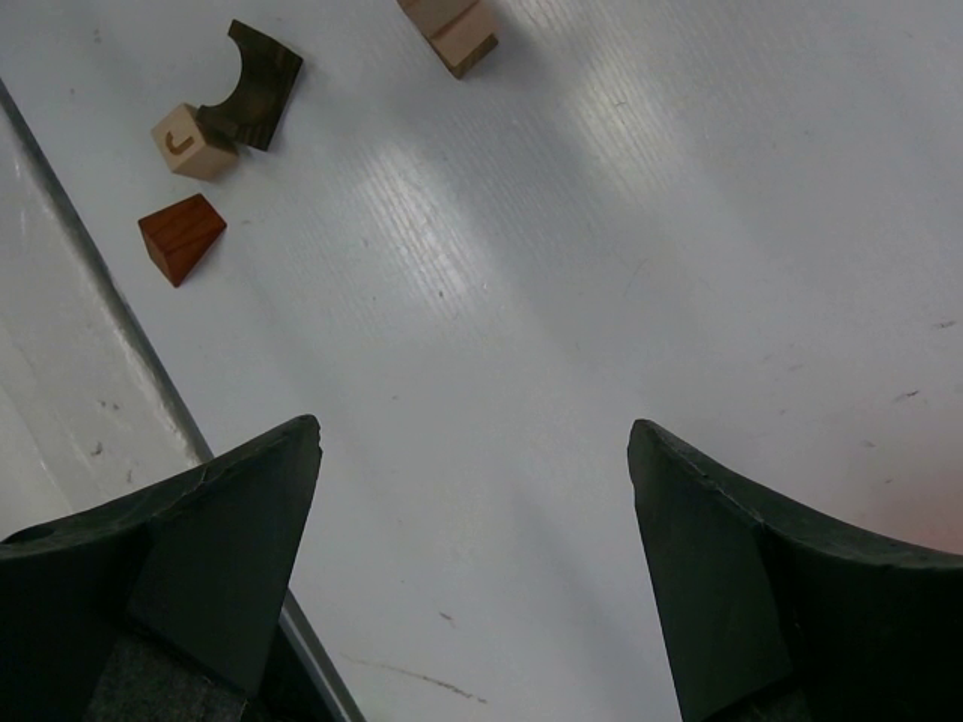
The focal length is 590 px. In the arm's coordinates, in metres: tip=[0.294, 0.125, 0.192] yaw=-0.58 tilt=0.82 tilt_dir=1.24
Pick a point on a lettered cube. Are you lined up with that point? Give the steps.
Lettered cube: at (188, 140)
Going straight down, the gripper lands at: (573, 362)
Error right in the picture ~ -0.218 m
Error up in the picture ~ 0.127 m
Picture right, in the arm's axes = (cos(yaw), sin(yaw)) = (cos(-0.58), sin(-0.58)) = (0.836, -0.548)
Picture up, in the arm's axes = (-sin(yaw), cos(yaw)) = (0.548, 0.836)
Move = error right * picture right + error up * picture up = -0.218 * (0.836, -0.548) + 0.127 * (0.548, 0.836) = (-0.113, 0.226) m
Goal = tip + move = (0.294, 0.125) + (-0.113, 0.226) = (0.181, 0.351) m
Distance to move = sqrt((-0.113)**2 + 0.226**2) = 0.253 m
Lined up (within 0.02 m)? 0.253 >= 0.02, so no
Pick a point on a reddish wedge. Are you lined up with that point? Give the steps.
Reddish wedge: at (181, 239)
Going straight down, the gripper lands at: (573, 362)
Error right in the picture ~ -0.237 m
Error up in the picture ~ 0.072 m
Picture right, in the arm's axes = (cos(yaw), sin(yaw)) = (cos(-0.58), sin(-0.58)) = (0.836, -0.548)
Picture up, in the arm's axes = (-sin(yaw), cos(yaw)) = (0.548, 0.836)
Move = error right * picture right + error up * picture up = -0.237 * (0.836, -0.548) + 0.072 * (0.548, 0.836) = (-0.159, 0.190) m
Goal = tip + move = (0.294, 0.125) + (-0.159, 0.190) = (0.135, 0.315) m
Distance to move = sqrt((-0.159)**2 + 0.190**2) = 0.248 m
Lined up (within 0.02 m)? 0.248 >= 0.02, so no
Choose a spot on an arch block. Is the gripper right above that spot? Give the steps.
Arch block: at (256, 68)
Going straight down, the gripper lands at: (573, 362)
Error right in the picture ~ -0.178 m
Error up in the picture ~ 0.166 m
Picture right, in the arm's axes = (cos(yaw), sin(yaw)) = (cos(-0.58), sin(-0.58)) = (0.836, -0.548)
Picture up, in the arm's axes = (-sin(yaw), cos(yaw)) = (0.548, 0.836)
Move = error right * picture right + error up * picture up = -0.178 * (0.836, -0.548) + 0.166 * (0.548, 0.836) = (-0.058, 0.236) m
Goal = tip + move = (0.294, 0.125) + (-0.058, 0.236) = (0.236, 0.361) m
Distance to move = sqrt((-0.058)**2 + 0.236**2) = 0.243 m
Lined up (within 0.02 m)? 0.243 >= 0.02, so no
